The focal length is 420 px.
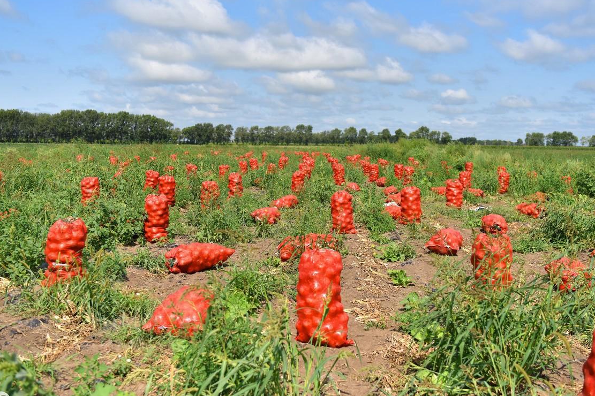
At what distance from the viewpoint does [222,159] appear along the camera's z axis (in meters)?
15.8

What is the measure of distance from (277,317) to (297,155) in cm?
1922

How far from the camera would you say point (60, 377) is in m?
2.74

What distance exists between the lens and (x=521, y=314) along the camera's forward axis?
273cm

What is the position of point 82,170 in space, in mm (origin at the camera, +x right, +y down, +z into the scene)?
(-4492, -580, 8829)

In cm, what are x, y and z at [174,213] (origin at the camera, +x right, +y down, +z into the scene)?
(-218, 27, 750)

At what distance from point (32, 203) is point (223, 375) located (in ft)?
16.0

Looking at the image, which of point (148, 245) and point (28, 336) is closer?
point (28, 336)

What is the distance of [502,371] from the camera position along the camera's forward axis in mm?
2528

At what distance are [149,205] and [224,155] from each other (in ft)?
40.2

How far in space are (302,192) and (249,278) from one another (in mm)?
4798

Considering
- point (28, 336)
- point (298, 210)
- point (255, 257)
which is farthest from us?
point (298, 210)

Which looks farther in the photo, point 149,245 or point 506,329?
point 149,245

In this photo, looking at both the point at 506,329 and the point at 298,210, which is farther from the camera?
the point at 298,210

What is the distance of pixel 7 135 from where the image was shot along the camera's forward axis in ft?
208

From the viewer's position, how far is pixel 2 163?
9.87m

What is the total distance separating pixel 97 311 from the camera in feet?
11.7

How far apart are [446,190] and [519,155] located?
16.1 m

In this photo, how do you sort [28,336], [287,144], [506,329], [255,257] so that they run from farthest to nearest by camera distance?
[287,144] → [255,257] → [28,336] → [506,329]

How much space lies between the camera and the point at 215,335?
7.97 feet

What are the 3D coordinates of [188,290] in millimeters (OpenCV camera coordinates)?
(-683, 583, 2661)

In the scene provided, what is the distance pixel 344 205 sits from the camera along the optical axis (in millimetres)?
6503

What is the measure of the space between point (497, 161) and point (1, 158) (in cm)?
1795
